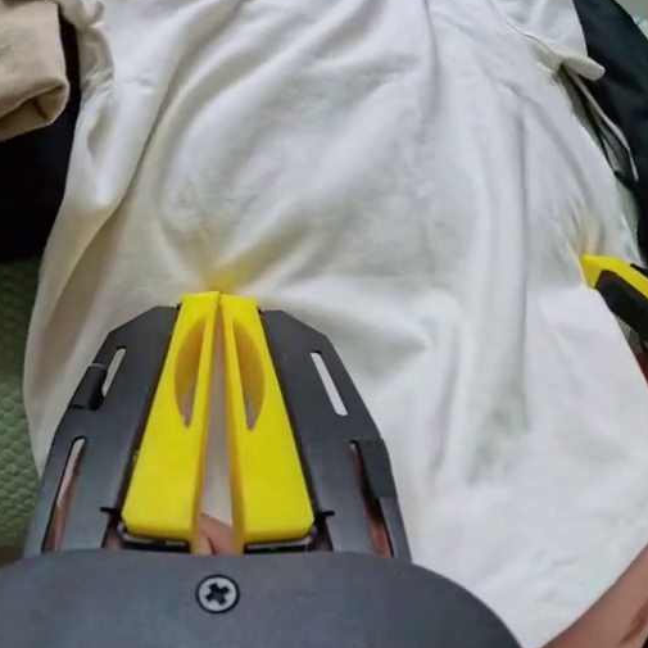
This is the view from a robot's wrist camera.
What depth does the camera see the surface at column 312, row 207 at? Use cm. 21.3 cm.
Estimate how far from the lens the surface at column 104, row 563 is. Use cm. 4.2 cm.
the surface at column 264, row 104 further than 28 cm from cam No.
For this image, is the surface at column 107, row 134 less than 11 cm away from the camera? No.
What's the distance between the surface at column 107, row 134 and the surface at column 189, row 62? Use cm. 9.6 cm.
The surface at column 239, row 289 closer than 10 cm to the lens? No.
Quick one: the surface at column 12, row 488 nearer the lens than the surface at column 189, row 62? Yes.
